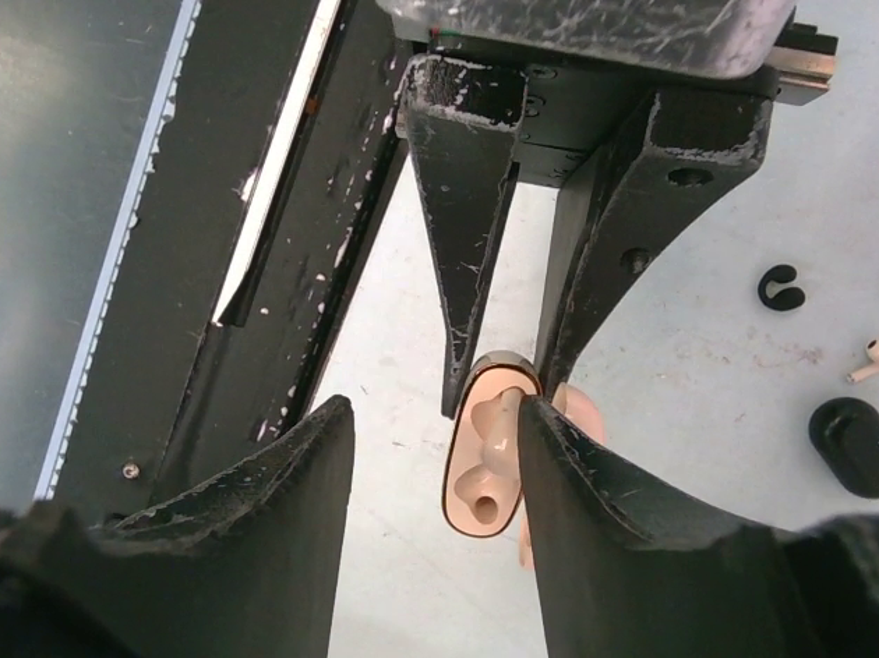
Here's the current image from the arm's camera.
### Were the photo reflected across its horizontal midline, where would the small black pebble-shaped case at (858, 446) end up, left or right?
right

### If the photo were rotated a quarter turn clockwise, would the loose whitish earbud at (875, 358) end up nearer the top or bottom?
bottom

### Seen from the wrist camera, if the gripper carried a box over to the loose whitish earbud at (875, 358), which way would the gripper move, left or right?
right

